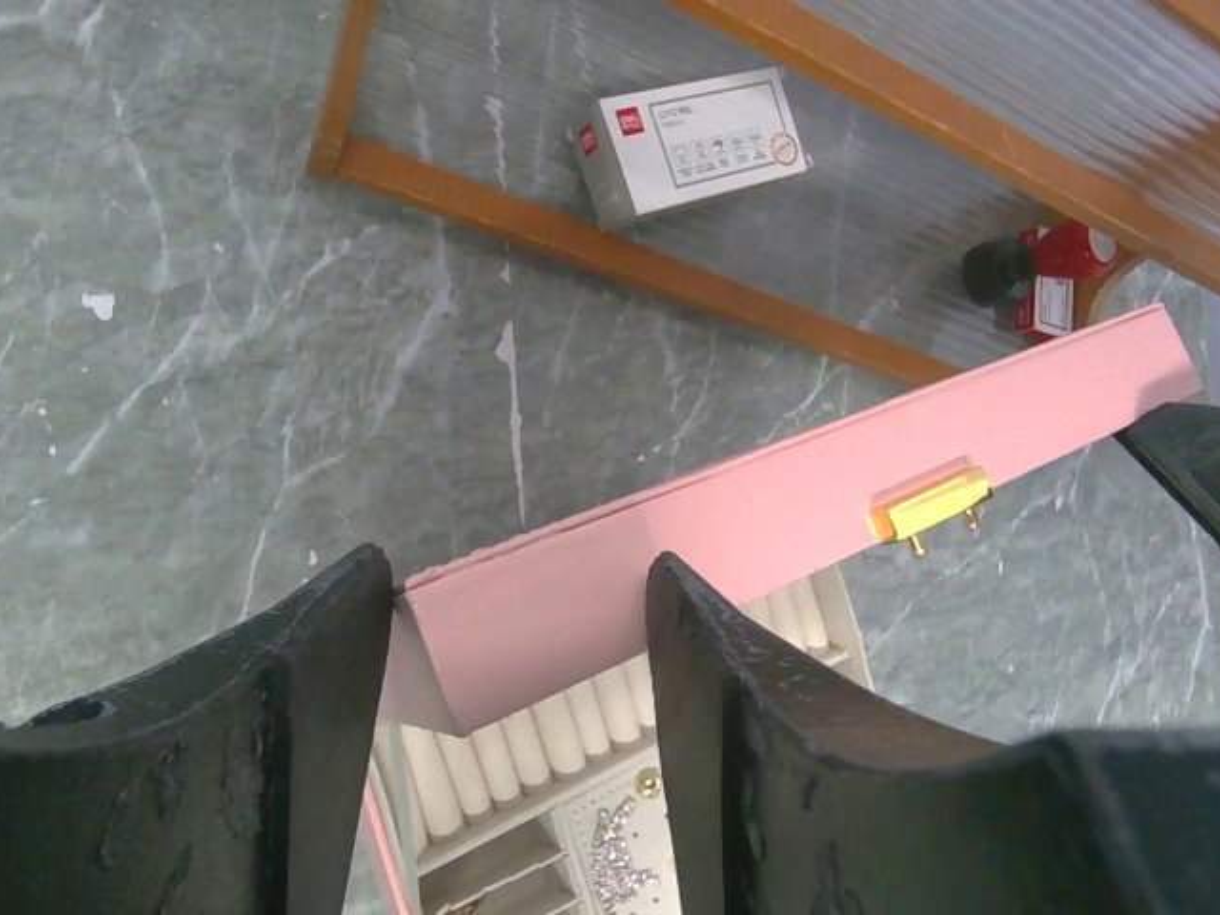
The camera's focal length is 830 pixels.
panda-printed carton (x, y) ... panda-printed carton not visible
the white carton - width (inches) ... 2.2
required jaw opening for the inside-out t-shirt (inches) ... not visible
